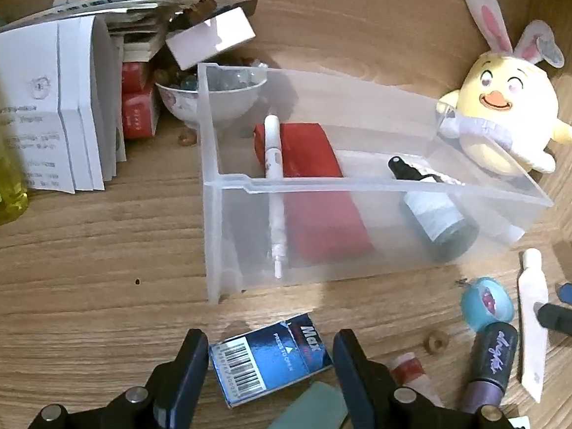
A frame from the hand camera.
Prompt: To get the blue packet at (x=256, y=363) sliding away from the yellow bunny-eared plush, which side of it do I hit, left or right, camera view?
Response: Right.

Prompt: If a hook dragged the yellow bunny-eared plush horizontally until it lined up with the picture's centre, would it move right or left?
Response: Left.

